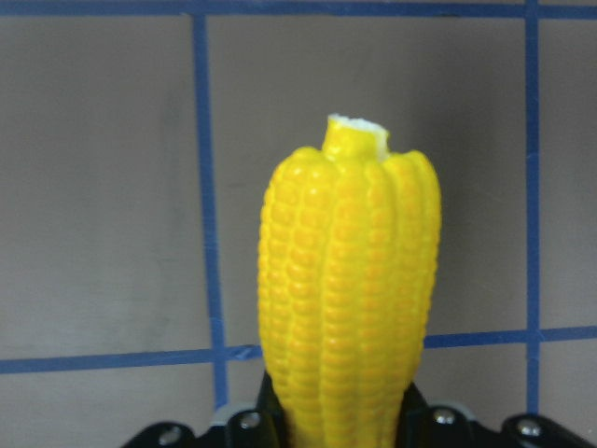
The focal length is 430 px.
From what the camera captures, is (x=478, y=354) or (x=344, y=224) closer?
(x=344, y=224)

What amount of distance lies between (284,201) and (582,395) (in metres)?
0.349

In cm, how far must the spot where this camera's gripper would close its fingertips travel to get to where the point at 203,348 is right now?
17.0

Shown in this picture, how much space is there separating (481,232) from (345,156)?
0.806ft

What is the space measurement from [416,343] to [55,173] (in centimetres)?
27.0

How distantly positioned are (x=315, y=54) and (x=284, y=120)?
50 mm

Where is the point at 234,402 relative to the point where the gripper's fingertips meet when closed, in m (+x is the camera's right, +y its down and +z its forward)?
(-0.059, 0.070, 0.153)

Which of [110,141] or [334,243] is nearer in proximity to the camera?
[334,243]

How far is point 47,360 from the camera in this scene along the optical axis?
0.982ft

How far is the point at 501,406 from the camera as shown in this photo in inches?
13.00

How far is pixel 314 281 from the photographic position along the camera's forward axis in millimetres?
105

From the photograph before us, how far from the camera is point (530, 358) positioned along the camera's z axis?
0.329 m

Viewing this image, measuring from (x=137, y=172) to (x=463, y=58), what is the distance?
24.0cm

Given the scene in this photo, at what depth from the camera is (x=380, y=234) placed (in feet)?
0.335

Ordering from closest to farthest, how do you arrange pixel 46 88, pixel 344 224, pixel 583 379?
1. pixel 344 224
2. pixel 46 88
3. pixel 583 379

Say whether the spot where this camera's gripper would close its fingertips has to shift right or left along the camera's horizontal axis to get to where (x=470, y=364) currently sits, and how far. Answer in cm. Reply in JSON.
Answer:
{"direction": "right", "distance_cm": 11.6}

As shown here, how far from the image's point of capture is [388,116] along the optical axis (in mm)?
305

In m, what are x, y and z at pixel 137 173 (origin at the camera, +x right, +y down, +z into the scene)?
(-0.110, -0.036, 0.294)

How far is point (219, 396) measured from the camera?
12.26 inches

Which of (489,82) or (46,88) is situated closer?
(46,88)

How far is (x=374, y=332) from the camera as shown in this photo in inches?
4.21

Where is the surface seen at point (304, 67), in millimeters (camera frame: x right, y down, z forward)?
(3, -108, 297)

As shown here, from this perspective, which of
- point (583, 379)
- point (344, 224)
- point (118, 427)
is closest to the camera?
point (344, 224)

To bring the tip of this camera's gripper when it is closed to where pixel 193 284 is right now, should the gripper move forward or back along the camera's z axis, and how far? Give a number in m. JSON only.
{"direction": "forward", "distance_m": 0.143}

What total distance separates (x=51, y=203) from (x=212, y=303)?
127mm

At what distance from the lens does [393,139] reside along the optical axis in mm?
306

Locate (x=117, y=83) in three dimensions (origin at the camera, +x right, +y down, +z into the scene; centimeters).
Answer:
(-12.1, -9.5, 28.8)
